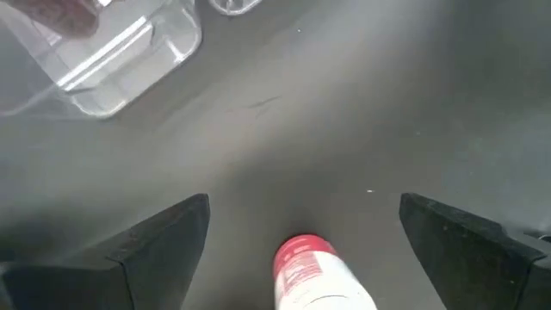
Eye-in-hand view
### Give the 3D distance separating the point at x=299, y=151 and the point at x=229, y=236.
approximately 11.0 centimeters

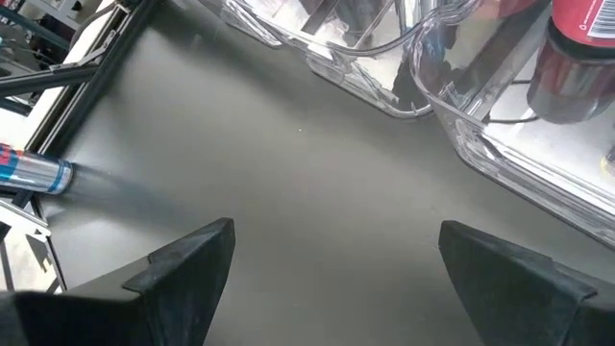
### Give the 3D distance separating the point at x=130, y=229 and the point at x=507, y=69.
approximately 41.3 centimeters

